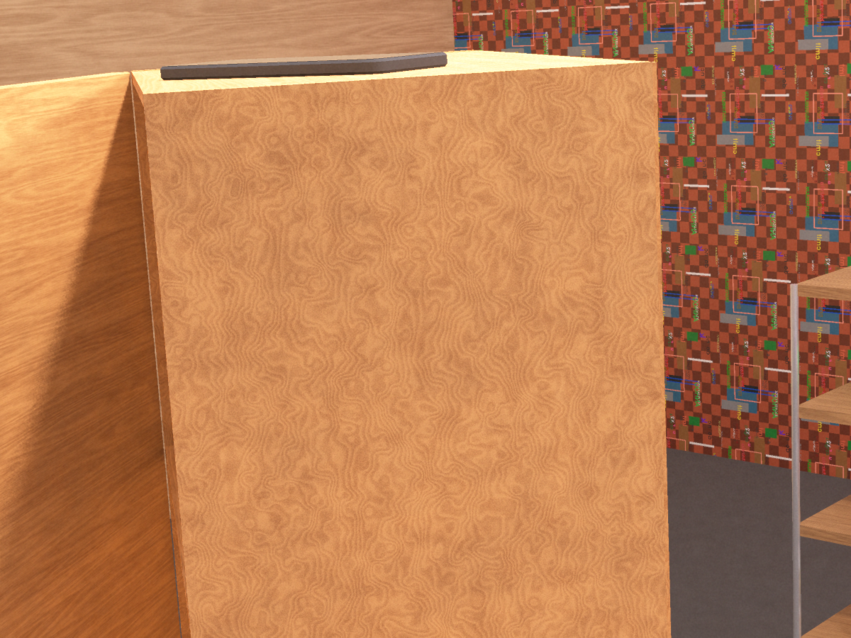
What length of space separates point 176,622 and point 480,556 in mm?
455

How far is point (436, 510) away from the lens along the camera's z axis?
0.808 metres

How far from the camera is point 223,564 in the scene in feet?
2.596

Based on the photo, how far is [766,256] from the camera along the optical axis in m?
4.191

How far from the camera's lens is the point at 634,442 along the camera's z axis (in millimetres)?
823

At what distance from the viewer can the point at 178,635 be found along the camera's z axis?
1.204 meters

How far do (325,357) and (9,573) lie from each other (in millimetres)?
302

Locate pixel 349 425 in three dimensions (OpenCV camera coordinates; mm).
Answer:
(-38, 54, 791)

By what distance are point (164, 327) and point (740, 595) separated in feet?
9.226

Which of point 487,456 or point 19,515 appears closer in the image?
point 487,456

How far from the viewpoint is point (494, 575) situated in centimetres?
82.1

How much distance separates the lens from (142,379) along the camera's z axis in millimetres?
1144

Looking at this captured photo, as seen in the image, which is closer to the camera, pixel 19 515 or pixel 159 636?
pixel 19 515

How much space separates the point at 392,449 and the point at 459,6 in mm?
4080

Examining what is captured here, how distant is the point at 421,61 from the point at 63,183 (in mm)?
291

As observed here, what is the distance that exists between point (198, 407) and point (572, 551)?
0.213 m

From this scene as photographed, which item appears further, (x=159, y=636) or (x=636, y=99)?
(x=159, y=636)

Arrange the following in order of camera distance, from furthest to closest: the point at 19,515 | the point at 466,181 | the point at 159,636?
the point at 159,636
the point at 19,515
the point at 466,181

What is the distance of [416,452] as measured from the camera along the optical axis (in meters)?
0.801

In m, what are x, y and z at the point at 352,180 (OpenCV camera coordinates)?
(-0.036, -0.068, 0.769)

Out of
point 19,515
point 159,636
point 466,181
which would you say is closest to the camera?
point 466,181

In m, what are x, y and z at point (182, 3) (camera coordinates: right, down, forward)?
(-0.622, -0.809, 4.003)

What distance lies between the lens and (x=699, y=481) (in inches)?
165.11
